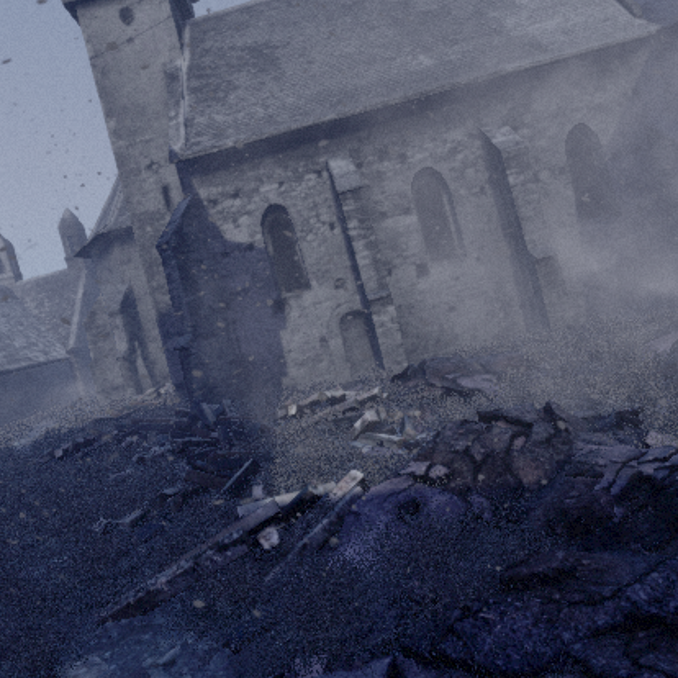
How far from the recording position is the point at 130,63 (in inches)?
653

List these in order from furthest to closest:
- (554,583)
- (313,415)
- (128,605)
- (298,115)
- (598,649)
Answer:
(298,115) > (313,415) > (128,605) > (554,583) > (598,649)

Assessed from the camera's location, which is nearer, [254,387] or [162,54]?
[254,387]

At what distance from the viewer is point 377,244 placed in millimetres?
14847

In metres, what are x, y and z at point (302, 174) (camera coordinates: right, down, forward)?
(-1.09, -4.65, 14.63)

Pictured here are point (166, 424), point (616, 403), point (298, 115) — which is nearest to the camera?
point (616, 403)

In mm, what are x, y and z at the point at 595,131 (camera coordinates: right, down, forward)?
(6939, -5696, 14891)

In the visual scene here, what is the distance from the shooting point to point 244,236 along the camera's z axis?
14673mm

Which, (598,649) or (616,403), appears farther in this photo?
(616,403)

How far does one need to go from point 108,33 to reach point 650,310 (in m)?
17.9

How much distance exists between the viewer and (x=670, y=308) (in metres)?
12.8

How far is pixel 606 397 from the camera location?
6.88 metres

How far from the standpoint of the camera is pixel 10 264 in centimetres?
3620

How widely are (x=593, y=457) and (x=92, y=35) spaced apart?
19.1 m

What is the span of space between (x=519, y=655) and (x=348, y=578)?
1.38 metres

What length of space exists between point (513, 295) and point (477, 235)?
77.7 inches

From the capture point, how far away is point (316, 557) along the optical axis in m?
4.47

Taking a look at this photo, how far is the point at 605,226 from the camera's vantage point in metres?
15.1

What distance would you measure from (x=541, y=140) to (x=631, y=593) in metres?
14.2

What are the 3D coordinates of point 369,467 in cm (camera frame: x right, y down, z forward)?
(34, 155, 642)

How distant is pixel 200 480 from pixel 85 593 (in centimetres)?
229

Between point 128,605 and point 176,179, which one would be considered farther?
point 176,179

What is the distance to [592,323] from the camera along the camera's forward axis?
44.1ft
